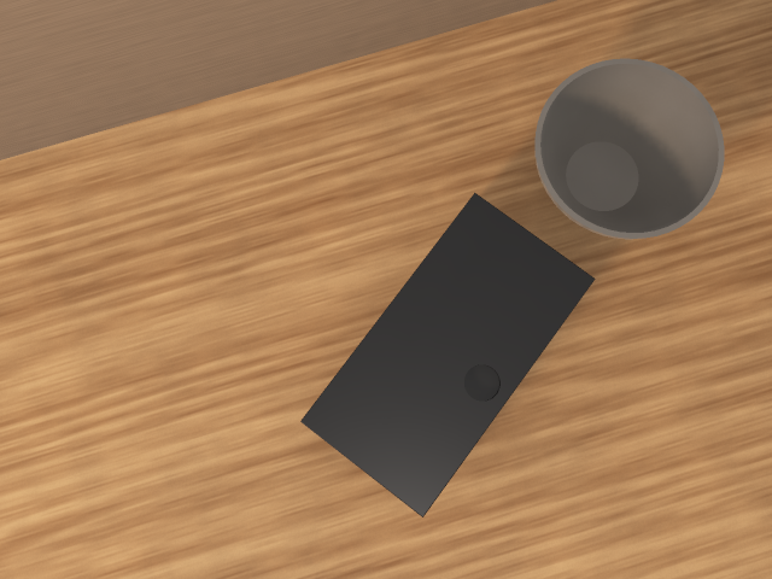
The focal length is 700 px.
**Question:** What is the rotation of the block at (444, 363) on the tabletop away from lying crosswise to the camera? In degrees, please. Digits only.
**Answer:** 53

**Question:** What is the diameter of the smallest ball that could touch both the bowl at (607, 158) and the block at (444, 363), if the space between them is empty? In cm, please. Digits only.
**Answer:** 1.7

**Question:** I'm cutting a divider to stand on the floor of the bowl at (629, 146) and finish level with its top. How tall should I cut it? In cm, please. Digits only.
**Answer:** 4.8

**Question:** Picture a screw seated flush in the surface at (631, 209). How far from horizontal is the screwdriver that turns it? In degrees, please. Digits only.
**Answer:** 37

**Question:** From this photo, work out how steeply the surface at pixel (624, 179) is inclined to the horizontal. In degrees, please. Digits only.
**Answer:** 0

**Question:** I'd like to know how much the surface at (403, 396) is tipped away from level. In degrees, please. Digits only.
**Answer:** 0

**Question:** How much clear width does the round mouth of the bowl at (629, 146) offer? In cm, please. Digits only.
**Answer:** 9.1

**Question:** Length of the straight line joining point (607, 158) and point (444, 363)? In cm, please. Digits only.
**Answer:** 16.0

